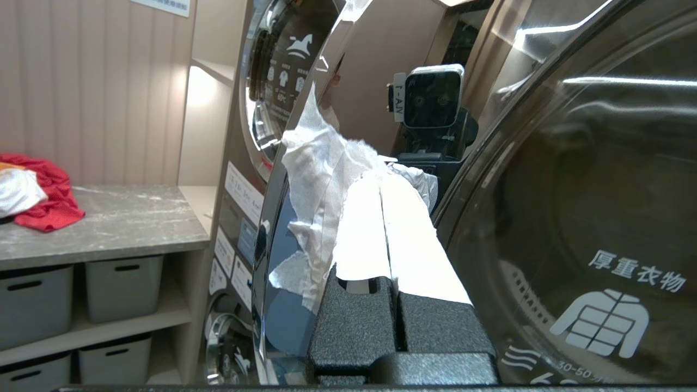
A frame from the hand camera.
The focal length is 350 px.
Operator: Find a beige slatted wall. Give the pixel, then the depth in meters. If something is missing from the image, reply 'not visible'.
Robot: [92, 86], 1.40 meters
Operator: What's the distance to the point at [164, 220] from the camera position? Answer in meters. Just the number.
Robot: 1.38
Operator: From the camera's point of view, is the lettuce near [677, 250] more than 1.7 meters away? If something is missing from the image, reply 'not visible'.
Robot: not visible
